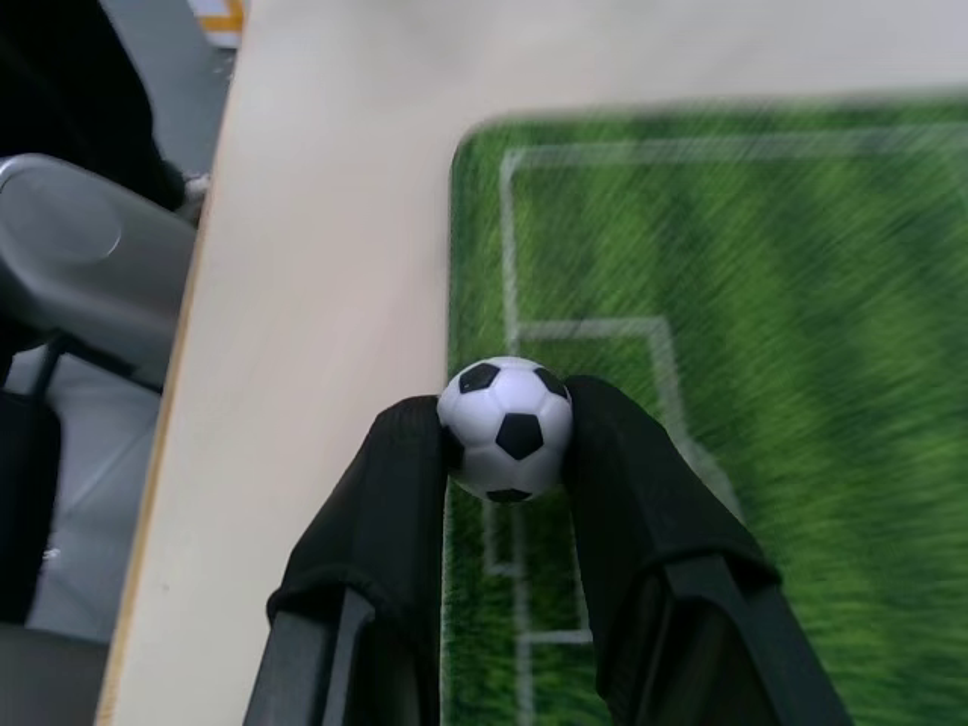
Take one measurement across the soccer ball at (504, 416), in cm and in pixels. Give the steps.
True span ~ 2.1 cm
Edges: (500, 359), (511, 502)
Apparent span = sqrt((511 - 500)**2 + (502 - 359)**2) = 143 px
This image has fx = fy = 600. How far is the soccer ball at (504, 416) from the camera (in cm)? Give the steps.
Depth = focal length * true span / apparent span = 600 * 2.1 / 143 = 8.8 cm
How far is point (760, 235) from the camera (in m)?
0.13
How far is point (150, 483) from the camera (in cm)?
11.9
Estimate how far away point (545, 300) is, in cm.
12.7
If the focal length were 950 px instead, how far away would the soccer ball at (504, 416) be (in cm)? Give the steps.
Depth = focal length * true span / apparent span = 950 * 2.1 / 143 = 14.0 cm
